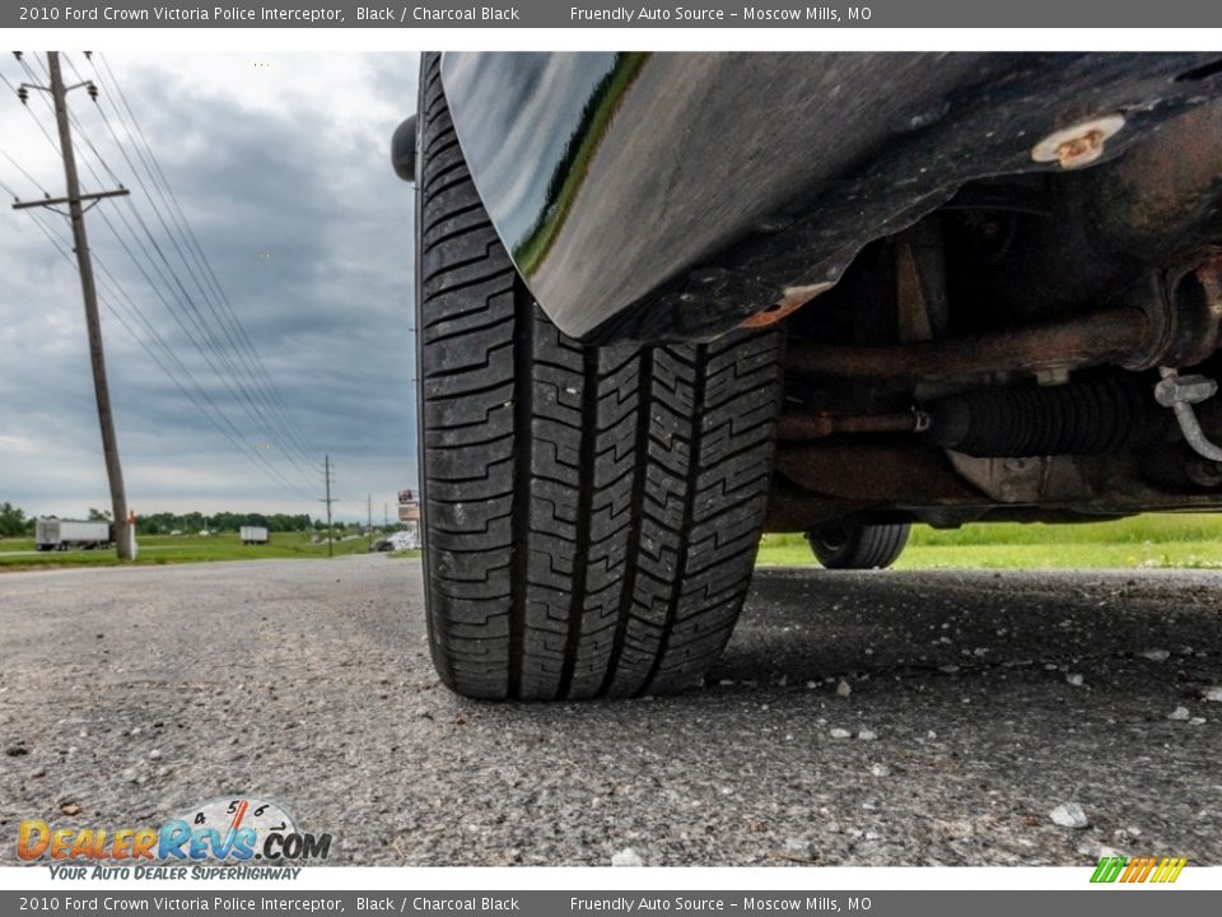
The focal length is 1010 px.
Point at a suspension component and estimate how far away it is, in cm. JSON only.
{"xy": [1050, 419], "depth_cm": 79.0}
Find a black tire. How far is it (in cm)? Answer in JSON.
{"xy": [574, 473], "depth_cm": 68.6}
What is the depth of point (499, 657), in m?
0.753
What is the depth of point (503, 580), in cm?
71.7
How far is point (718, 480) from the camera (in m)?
0.711
